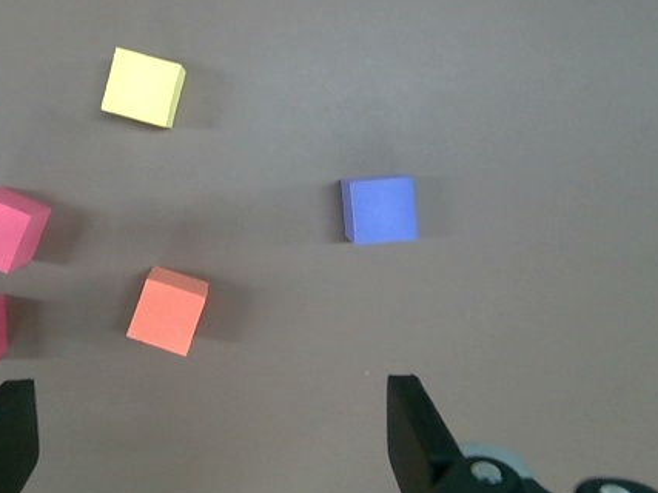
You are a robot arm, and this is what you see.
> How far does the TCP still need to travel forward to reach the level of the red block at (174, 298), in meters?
0.389 m
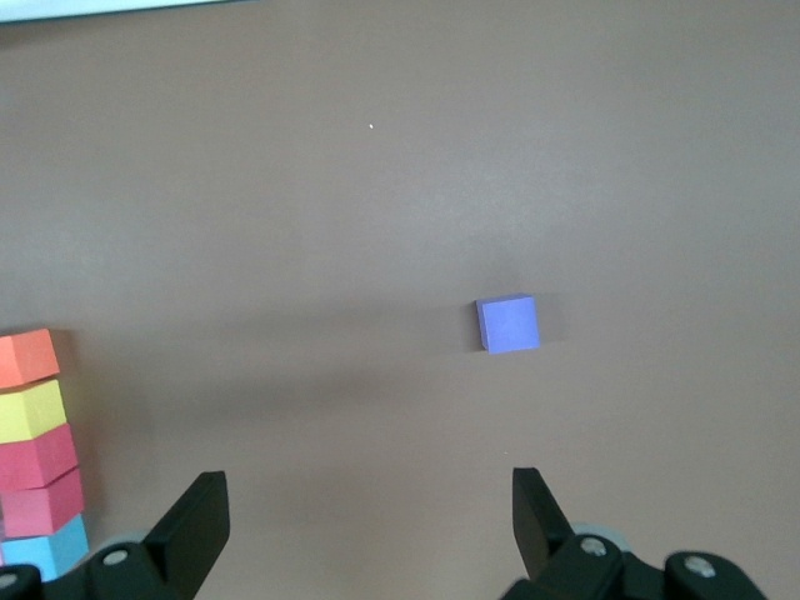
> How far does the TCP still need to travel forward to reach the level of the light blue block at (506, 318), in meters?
0.399 m
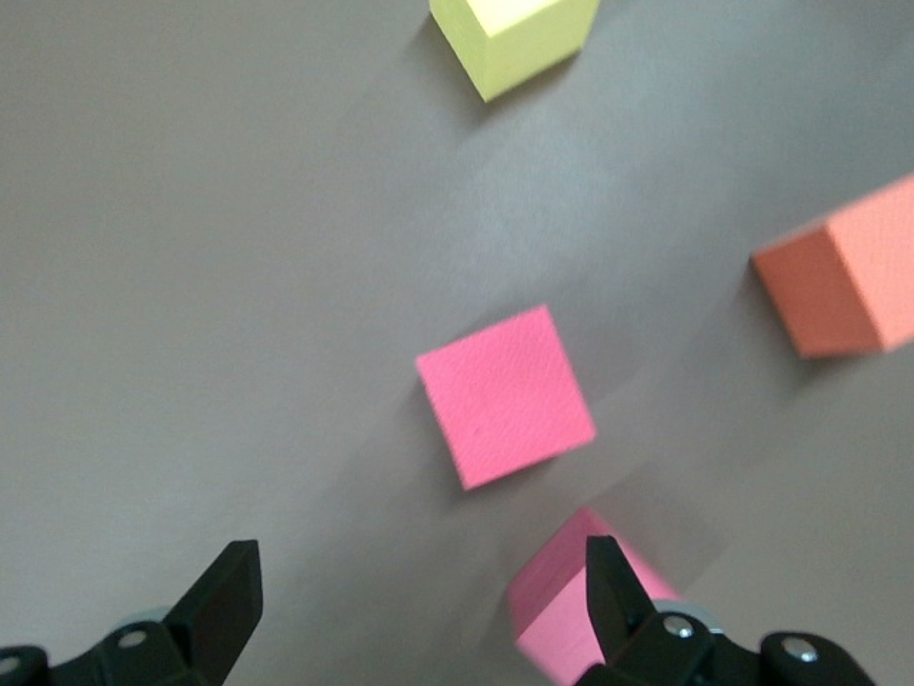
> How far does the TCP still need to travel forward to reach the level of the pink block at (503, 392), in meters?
0.076 m
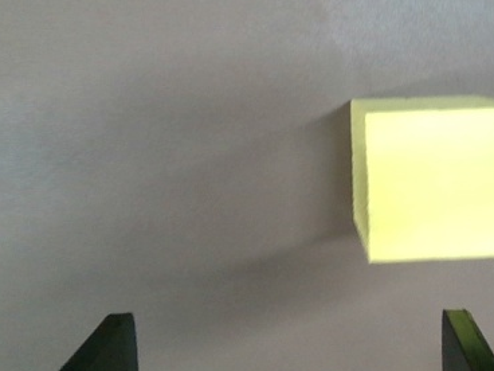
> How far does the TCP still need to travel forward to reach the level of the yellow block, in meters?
0.044 m
